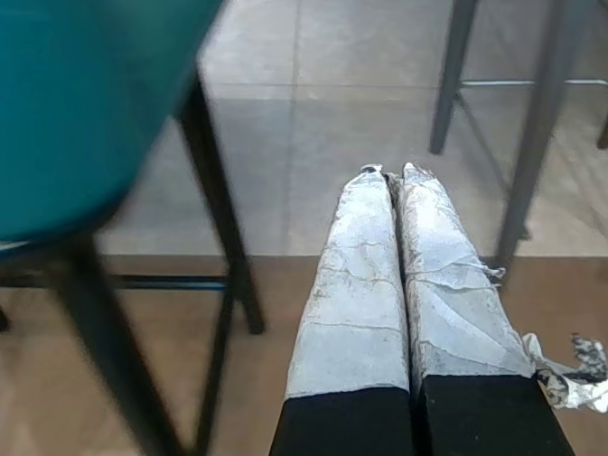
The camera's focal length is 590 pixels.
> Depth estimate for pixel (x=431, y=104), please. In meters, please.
1.51m.
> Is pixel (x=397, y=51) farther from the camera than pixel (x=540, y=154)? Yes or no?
Yes.
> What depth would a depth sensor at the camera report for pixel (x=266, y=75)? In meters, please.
1.62m.
